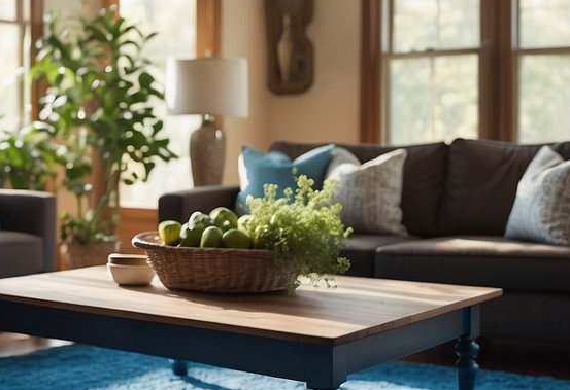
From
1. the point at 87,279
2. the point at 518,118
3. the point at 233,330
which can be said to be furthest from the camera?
the point at 518,118

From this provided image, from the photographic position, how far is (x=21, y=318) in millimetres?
3264

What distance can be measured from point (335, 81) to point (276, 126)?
0.48m

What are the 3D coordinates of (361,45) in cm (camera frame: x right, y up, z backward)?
(43, 85, -660)

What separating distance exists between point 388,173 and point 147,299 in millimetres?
2284

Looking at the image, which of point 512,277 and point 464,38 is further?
point 464,38

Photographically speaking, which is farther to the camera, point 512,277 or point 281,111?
point 281,111

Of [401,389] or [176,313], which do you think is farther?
[401,389]

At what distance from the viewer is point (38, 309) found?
3232 mm

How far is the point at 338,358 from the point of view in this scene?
2.69 metres

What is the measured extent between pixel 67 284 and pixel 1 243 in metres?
1.42

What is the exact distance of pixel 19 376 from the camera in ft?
13.6

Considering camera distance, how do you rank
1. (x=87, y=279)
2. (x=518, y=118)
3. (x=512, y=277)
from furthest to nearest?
(x=518, y=118)
(x=512, y=277)
(x=87, y=279)

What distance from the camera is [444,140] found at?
6383mm

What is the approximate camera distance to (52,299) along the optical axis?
3.15 metres

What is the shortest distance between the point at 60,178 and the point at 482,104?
246 centimetres

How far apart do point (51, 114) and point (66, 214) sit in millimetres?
576

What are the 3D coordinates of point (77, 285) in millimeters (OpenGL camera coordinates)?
(-640, -280, -3461)

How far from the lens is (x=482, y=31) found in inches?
246

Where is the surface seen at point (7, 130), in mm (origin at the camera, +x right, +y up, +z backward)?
(-1591, 376, -6429)

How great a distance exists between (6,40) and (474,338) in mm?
3921

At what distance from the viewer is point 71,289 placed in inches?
132

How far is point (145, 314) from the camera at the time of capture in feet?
9.63
